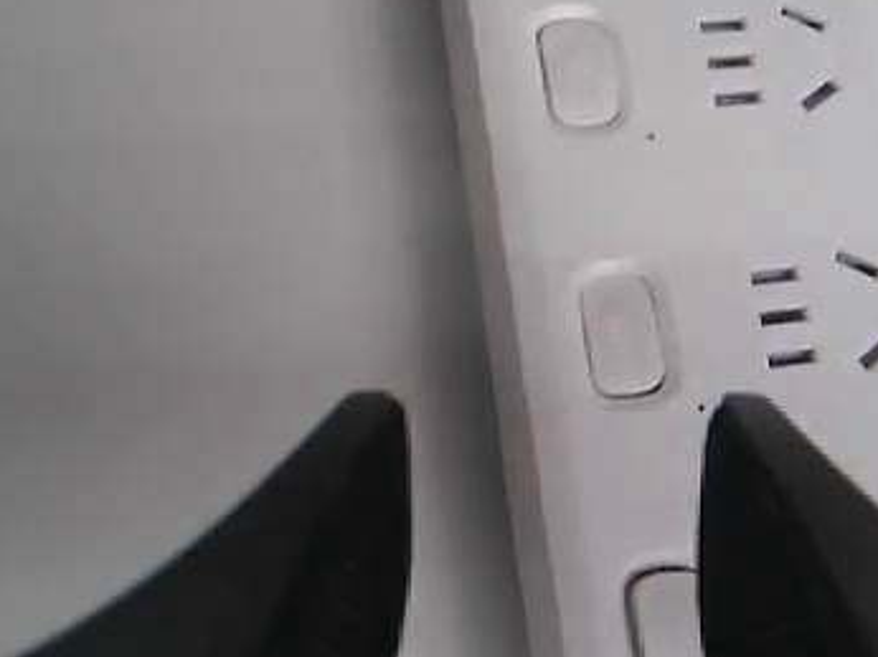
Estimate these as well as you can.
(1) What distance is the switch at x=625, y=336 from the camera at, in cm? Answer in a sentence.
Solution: The distance from the camera to the switch at x=625, y=336 is 18.1cm.
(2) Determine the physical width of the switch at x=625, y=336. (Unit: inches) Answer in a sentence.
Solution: The switch at x=625, y=336 is roughly 0.4in across.
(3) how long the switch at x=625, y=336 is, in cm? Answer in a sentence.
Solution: Taking its longest dimension, the switch at x=625, y=336 measures about 1.8cm.
